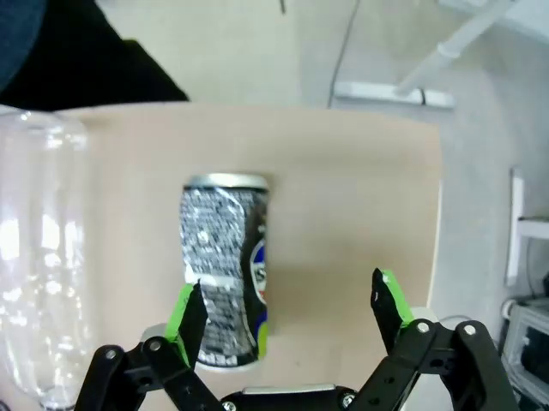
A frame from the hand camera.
What distance separates the black can at 225,265 from the camera, in m?
Answer:
0.160 m
From where this photo was taken, how far away is the spot at pixel 461,272, in m?
Answer:
1.085 m
What's the range from the camera to the spot at pixel 476,56, in m?
Answer:
1.084 m
hey which is further back, the spot at pixel 503,99 or the spot at pixel 41,206
Answer:
The spot at pixel 503,99
Is it the spot at pixel 354,89 or the spot at pixel 28,145 that's closer to the camera?
Answer:
The spot at pixel 28,145
Quick one: depth of the spot at pixel 533,202, in m?
Answer:
1.083 m
What is the direct line distance between the black can at 225,265 and the spot at pixel 461,272, in m?
Answer:
1.217 m
